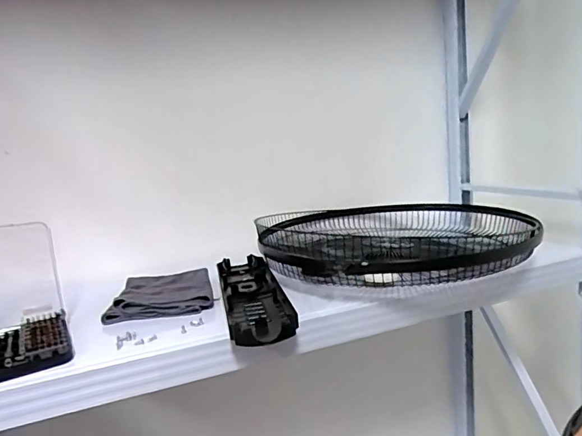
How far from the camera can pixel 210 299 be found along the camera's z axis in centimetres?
69.5

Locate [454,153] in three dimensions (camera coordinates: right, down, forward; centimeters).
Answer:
(43.2, -17.0, 118.0)

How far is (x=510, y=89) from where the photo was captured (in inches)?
43.93

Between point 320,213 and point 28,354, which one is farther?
point 320,213

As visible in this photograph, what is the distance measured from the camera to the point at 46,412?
530 mm

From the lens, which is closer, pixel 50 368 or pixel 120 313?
pixel 50 368

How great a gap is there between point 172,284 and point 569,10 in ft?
3.344

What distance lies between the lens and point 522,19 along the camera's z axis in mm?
1014

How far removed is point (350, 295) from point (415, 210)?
0.446m

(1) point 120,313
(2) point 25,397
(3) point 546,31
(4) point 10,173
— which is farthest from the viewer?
(3) point 546,31

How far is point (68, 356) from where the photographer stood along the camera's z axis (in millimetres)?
558

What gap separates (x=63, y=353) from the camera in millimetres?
555

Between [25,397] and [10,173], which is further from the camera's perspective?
[10,173]

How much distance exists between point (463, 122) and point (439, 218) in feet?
0.991

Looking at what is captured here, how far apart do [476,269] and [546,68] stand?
71.3 centimetres

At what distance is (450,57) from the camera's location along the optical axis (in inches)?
48.37

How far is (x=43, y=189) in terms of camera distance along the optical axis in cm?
92.7

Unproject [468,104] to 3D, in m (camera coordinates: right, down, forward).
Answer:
(0.458, -0.292, 1.152)

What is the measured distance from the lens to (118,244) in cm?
109.6

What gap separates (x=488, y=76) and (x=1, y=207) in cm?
115.7

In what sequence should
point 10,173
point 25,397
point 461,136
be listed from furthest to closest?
1. point 461,136
2. point 10,173
3. point 25,397

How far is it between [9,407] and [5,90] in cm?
55.5

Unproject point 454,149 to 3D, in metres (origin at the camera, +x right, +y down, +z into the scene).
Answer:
(0.431, -0.181, 1.183)
